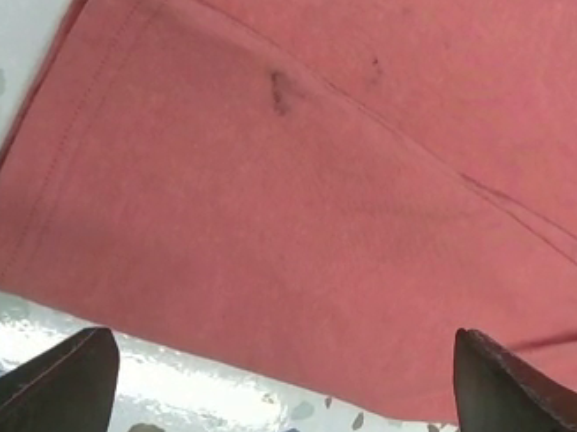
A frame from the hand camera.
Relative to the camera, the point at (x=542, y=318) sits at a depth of 14 inches.
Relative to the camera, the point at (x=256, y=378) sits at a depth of 11 inches.
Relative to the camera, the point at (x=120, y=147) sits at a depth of 10 inches.
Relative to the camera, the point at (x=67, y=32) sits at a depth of 9 inches.
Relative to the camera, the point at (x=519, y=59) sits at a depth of 12 inches.
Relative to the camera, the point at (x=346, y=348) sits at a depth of 12 inches.
